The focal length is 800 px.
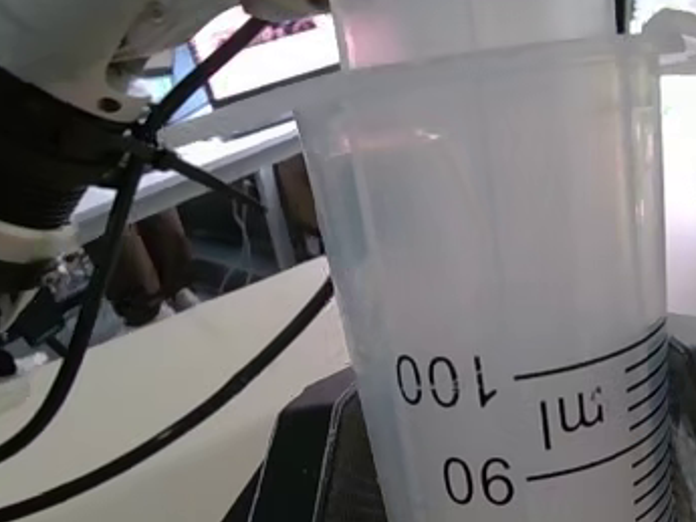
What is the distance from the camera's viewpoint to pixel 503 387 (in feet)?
0.23

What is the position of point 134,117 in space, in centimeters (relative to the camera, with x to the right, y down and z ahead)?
(-6.0, -4.0, 24.0)

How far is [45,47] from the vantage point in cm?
21.5

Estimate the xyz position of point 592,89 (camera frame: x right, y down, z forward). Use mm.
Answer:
(21, -15, 68)

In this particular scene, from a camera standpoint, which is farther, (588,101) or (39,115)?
(39,115)

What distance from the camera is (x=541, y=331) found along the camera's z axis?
2.72 inches

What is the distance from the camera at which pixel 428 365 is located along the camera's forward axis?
7.2cm

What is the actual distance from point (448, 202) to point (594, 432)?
25 millimetres

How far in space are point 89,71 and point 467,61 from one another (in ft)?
0.58

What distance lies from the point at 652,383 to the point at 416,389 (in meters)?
0.02

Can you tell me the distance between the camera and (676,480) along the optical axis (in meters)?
0.08

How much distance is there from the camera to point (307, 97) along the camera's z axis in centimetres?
7.3

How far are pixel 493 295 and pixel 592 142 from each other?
0.02m

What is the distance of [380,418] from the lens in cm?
7.7

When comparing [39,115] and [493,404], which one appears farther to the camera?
[39,115]

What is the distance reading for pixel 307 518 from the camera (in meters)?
0.07

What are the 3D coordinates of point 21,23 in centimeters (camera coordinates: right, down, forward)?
(-7.9, -5.8, 21.1)

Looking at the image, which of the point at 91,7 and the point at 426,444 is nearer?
the point at 426,444

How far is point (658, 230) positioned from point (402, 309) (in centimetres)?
2.6

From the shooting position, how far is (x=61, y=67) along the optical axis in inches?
8.62
